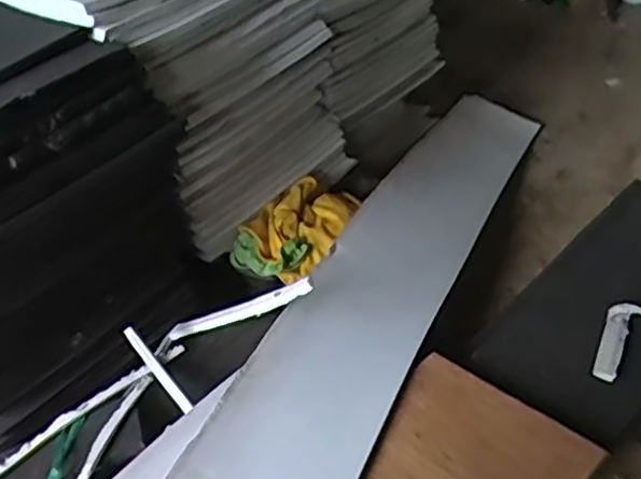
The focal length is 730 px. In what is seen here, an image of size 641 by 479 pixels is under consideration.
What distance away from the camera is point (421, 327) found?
2.877ft

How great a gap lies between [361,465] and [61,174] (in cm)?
43.3

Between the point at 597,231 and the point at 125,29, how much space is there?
673 millimetres

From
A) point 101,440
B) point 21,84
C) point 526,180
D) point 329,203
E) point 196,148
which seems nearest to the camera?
point 21,84

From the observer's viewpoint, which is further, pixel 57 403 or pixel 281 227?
pixel 281 227

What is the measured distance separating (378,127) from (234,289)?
47.6 centimetres

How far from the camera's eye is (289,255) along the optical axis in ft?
3.167

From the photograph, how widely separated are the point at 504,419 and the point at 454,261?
0.927 feet

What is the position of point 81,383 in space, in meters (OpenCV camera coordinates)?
(-0.279, 0.168, 0.851)

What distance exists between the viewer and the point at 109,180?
798mm

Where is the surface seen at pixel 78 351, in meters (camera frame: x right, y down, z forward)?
(-0.283, 0.131, 0.852)

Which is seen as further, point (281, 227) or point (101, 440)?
point (281, 227)

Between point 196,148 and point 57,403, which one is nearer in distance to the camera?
point 57,403

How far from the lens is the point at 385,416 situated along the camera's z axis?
2.629ft

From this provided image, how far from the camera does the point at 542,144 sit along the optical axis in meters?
1.354

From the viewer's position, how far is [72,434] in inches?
32.12

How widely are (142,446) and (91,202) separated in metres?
0.272

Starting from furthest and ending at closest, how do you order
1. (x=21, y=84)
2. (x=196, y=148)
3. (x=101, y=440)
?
(x=196, y=148) > (x=101, y=440) > (x=21, y=84)

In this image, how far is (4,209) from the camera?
0.702 metres

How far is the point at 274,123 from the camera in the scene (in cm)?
102.8

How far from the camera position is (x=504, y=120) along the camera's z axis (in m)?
1.354

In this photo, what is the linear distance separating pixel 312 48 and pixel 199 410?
0.513 metres

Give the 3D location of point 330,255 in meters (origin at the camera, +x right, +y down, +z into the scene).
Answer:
(0.013, 0.022, 0.971)
